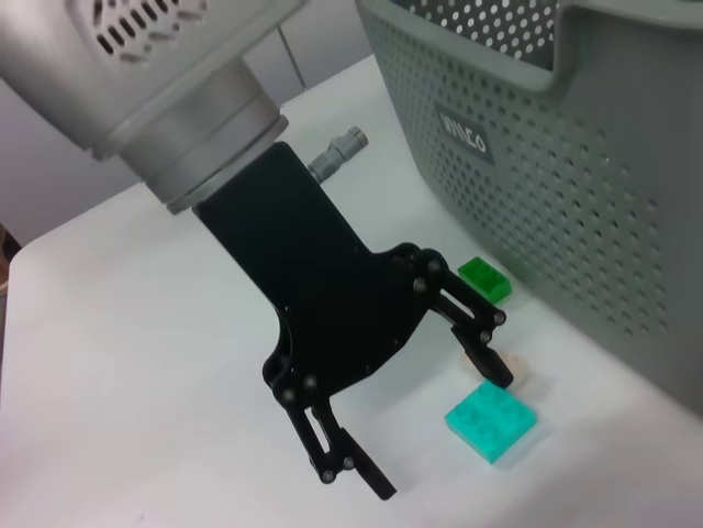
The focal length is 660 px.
The range from the camera to pixel (644,342) is 11.3in.
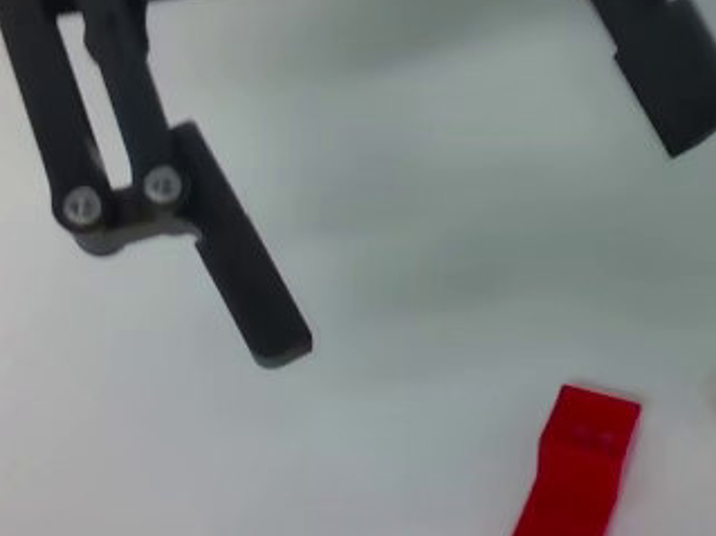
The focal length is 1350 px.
The range from the camera to pixel (50,494) is 10.6in.
